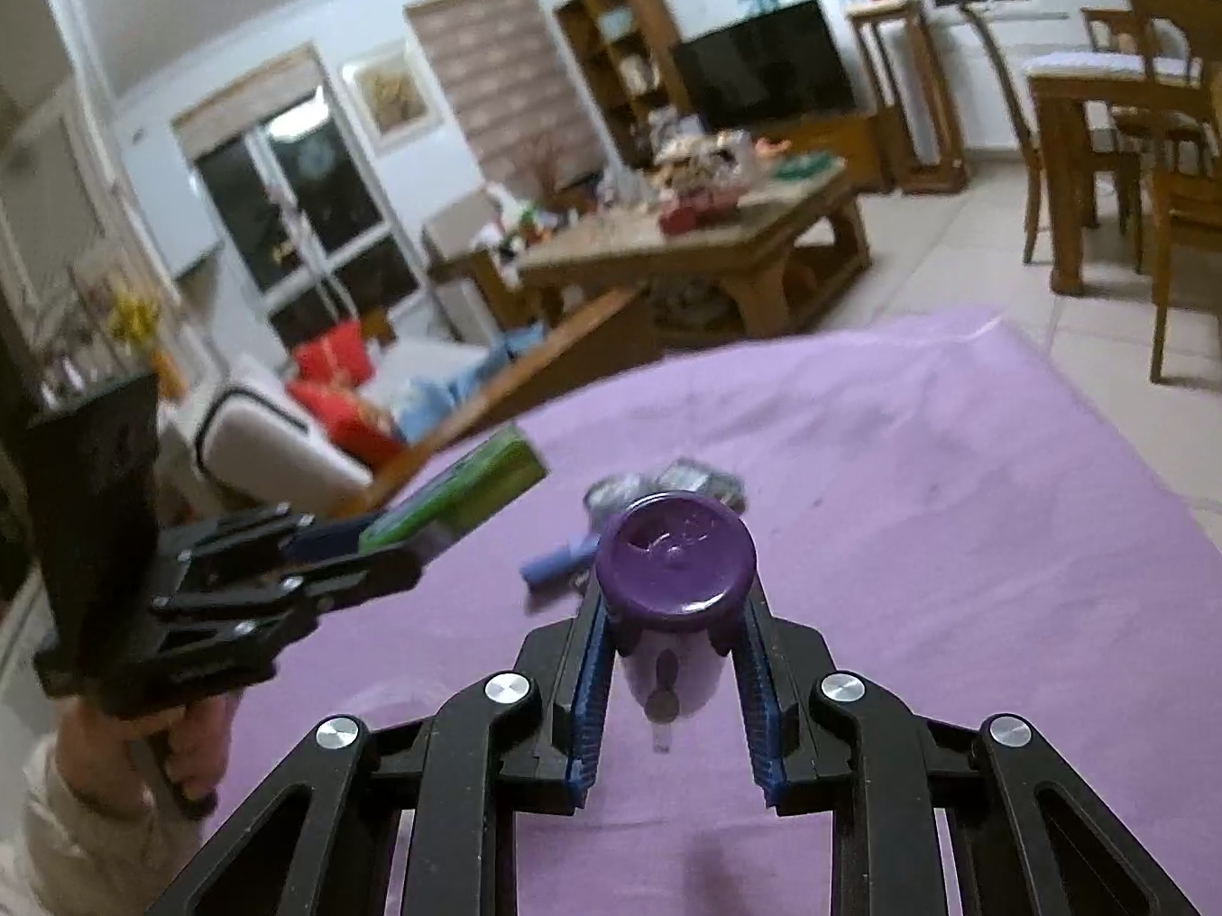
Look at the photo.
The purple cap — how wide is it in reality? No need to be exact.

3 centimetres.

